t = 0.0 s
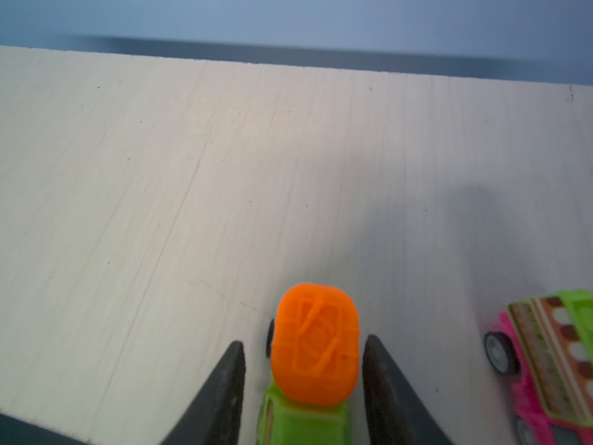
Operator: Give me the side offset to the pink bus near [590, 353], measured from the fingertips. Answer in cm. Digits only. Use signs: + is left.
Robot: -7.9
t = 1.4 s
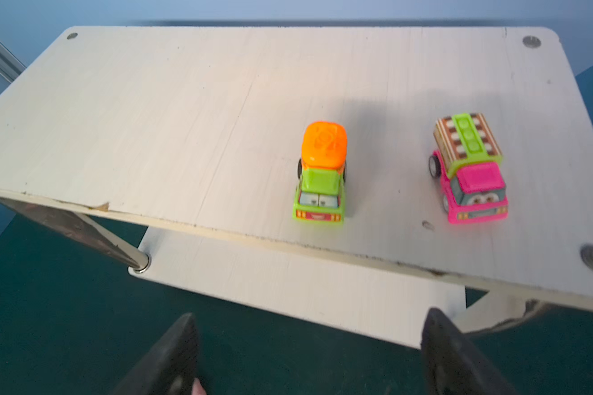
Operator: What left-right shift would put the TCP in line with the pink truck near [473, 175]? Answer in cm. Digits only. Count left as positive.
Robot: -8.7
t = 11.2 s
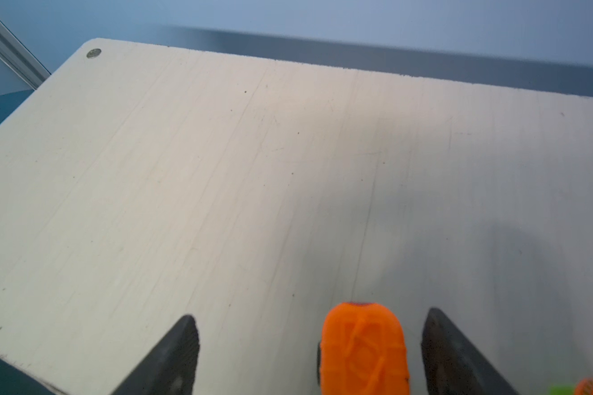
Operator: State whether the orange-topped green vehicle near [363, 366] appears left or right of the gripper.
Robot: right
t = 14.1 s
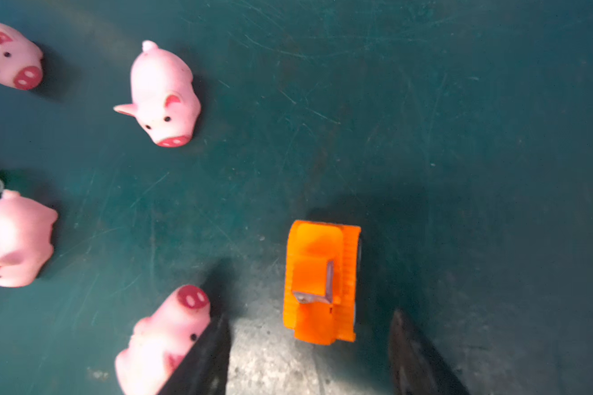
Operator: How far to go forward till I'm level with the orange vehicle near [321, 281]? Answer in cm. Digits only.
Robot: 1.4
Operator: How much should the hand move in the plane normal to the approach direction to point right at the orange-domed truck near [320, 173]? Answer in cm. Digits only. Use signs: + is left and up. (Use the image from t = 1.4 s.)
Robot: [-1.2, +0.6]
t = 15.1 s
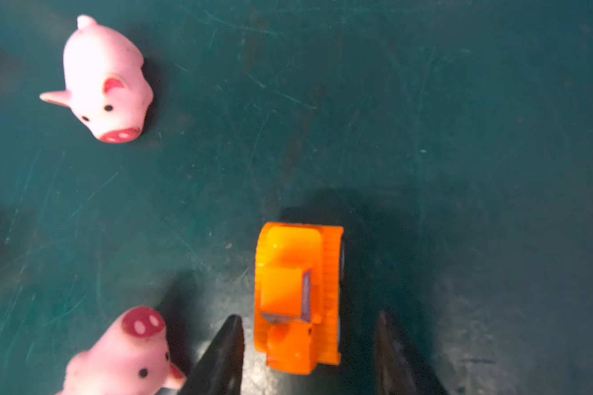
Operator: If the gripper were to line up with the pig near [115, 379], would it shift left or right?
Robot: left
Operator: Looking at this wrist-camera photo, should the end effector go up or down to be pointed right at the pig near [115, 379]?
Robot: down
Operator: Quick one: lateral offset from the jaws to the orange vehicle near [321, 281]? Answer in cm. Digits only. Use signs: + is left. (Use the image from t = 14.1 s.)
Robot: -0.8
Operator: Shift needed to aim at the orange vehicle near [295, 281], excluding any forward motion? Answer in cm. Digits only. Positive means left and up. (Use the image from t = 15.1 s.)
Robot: [+0.1, +1.9]
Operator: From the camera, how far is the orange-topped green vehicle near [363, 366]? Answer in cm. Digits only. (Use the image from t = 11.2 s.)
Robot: 8.3
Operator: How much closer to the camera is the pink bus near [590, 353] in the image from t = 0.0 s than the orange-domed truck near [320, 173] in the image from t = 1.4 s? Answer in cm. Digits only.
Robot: 9.4
